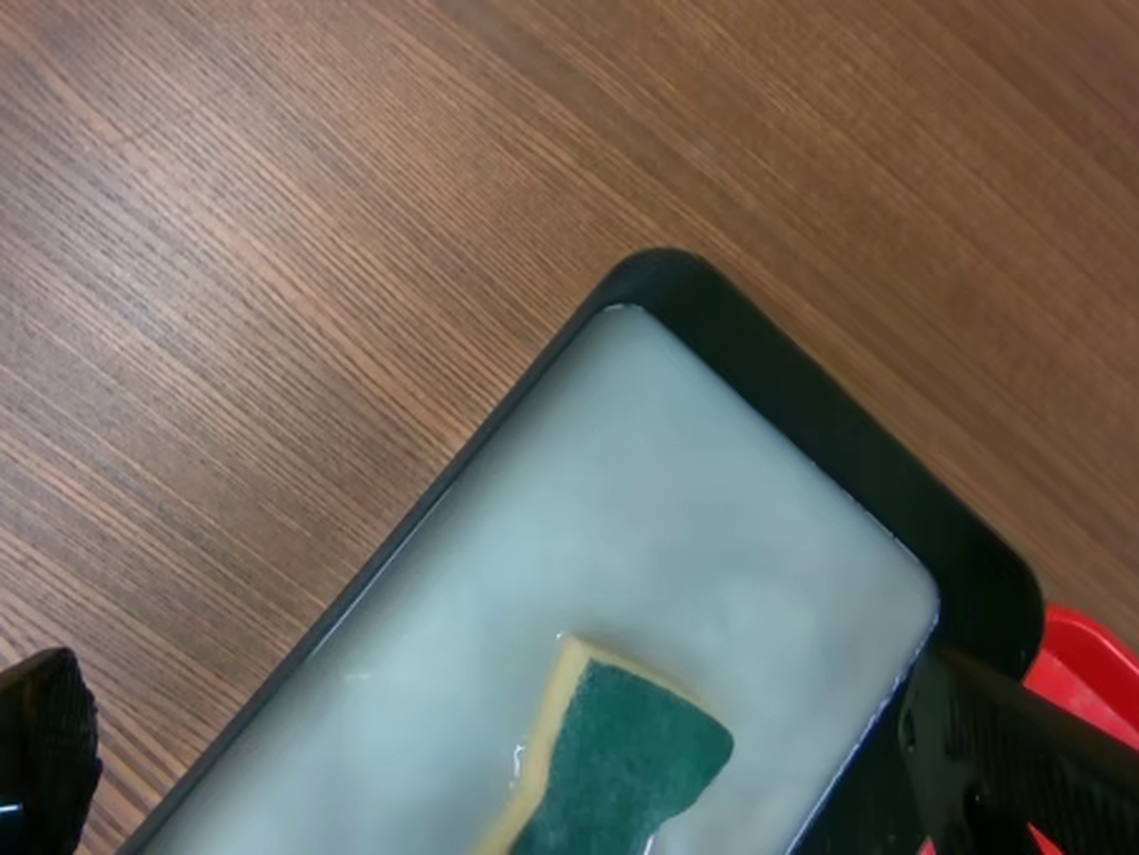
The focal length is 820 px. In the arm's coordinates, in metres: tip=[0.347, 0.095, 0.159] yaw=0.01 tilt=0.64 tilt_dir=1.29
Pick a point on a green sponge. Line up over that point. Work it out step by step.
Green sponge: at (630, 750)
Going straight down, the gripper lands at: (387, 589)
Error right in the picture ≈ 0.071 m
Error up in the picture ≈ -0.046 m
Picture right, in the arm's axes = (cos(yaw), sin(yaw)) = (cos(0.01), sin(0.01)) = (1.000, 0.010)
Picture up, in the arm's axes = (-sin(yaw), cos(yaw)) = (-0.010, 1.000)
Move = error right · picture right + error up · picture up = 0.071 · (1.000, 0.010) + (-0.046) · (-0.010, 1.000) = (0.071, -0.045) m
Goal = tip + move = (0.347, 0.095) + (0.071, -0.045) = (0.418, 0.050) m
Length of the move = √(0.071² + (-0.045)²) = 0.084 m
Lined up before the move (within 0.02 m)? 0.084 ≥ 0.02, so no
